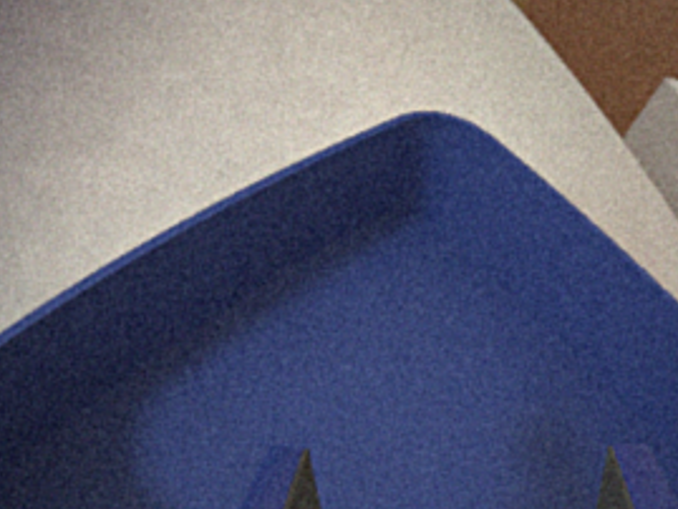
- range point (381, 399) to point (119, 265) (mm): 137
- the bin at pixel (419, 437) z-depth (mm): 251
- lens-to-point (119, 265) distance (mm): 194
